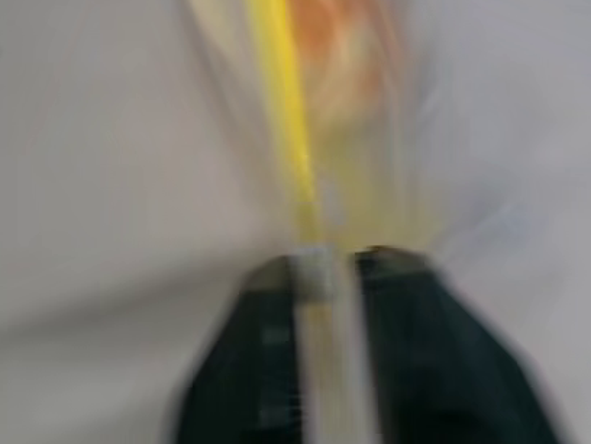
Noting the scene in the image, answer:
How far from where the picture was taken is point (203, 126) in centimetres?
20.4

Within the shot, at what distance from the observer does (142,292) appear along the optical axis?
0.167 meters

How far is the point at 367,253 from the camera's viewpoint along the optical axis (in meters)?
0.098

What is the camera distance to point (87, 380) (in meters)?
0.151

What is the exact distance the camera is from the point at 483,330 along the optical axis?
75mm

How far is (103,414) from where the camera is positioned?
0.148 metres

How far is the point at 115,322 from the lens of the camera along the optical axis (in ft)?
0.525

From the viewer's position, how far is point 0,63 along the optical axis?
0.601 feet
